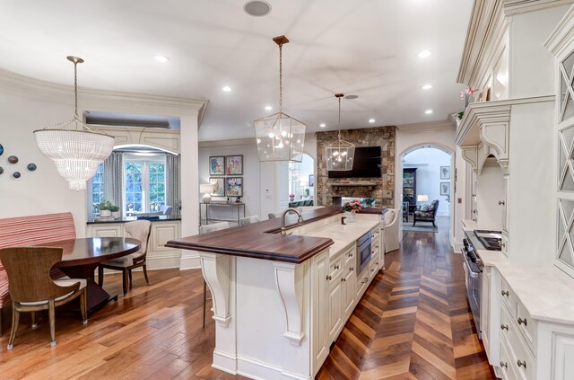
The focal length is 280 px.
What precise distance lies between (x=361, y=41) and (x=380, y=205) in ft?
16.5

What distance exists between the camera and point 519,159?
1.87 metres

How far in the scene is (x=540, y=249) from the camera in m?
1.86

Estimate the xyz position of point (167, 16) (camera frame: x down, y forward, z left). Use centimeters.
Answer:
(-145, 237, 101)

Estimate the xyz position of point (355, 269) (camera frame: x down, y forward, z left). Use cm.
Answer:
(85, 303, -74)

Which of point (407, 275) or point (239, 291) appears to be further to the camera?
point (407, 275)

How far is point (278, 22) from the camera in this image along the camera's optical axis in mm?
2434

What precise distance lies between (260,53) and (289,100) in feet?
5.71

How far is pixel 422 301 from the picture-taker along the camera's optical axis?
346 centimetres

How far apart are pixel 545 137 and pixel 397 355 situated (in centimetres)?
195

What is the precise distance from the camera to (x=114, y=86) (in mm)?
4078

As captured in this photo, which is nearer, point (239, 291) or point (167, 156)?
point (239, 291)

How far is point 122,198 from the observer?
8039 millimetres

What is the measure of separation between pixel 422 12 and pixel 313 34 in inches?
36.3

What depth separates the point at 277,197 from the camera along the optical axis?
8.34m

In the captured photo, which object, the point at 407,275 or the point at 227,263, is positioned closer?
the point at 227,263

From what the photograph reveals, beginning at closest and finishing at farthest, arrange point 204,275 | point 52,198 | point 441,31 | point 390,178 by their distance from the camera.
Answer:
point 204,275
point 441,31
point 52,198
point 390,178

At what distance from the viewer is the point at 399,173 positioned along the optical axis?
706cm

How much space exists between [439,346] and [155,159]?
804cm

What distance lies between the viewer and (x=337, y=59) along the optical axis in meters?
3.19

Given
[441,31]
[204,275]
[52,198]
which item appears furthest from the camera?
[52,198]

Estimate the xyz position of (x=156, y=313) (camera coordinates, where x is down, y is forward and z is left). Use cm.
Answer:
(138, 317, 147)

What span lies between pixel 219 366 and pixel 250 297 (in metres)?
0.63
